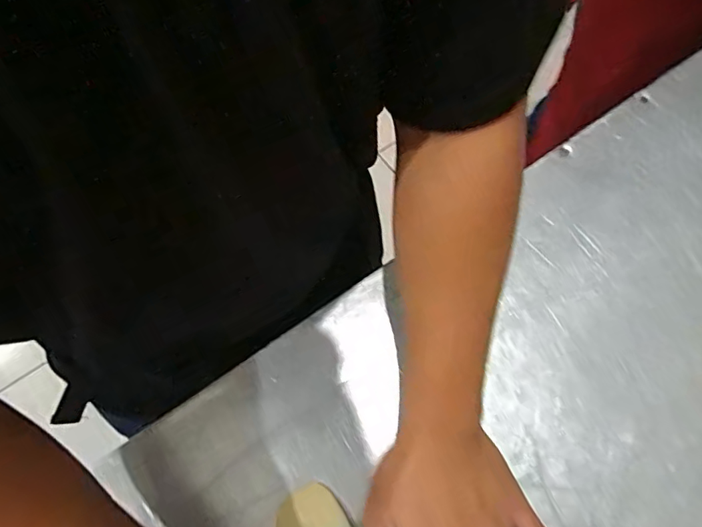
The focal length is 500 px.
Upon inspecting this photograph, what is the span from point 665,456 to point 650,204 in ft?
0.72

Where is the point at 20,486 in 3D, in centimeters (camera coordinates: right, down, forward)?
(-18.0, 12.2, 28.2)

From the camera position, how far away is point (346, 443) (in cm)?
39.0

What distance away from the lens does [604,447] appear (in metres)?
0.38

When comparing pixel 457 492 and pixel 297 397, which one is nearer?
pixel 457 492

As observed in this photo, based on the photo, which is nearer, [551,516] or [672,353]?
[551,516]

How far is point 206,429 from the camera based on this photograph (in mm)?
400

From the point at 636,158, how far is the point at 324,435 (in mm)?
387

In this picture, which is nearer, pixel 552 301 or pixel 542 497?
pixel 542 497

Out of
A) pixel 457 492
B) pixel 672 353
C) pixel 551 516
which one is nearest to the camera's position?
pixel 457 492

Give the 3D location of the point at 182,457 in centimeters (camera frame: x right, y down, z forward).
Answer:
(-13.0, 15.0, 39.3)

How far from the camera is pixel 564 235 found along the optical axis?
0.44 metres

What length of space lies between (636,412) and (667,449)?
33 millimetres

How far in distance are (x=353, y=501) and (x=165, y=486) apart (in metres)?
0.14

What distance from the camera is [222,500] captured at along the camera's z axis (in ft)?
1.25

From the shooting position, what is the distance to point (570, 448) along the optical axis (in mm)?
377

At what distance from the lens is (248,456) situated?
39.2 centimetres

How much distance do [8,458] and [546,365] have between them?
0.37m

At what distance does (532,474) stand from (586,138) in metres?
0.32

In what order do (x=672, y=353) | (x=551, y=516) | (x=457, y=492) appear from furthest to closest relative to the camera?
(x=672, y=353) → (x=551, y=516) → (x=457, y=492)

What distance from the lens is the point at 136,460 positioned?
15.31 inches

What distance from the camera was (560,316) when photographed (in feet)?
1.36

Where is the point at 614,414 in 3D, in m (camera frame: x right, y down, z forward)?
(0.210, 0.120, 0.388)
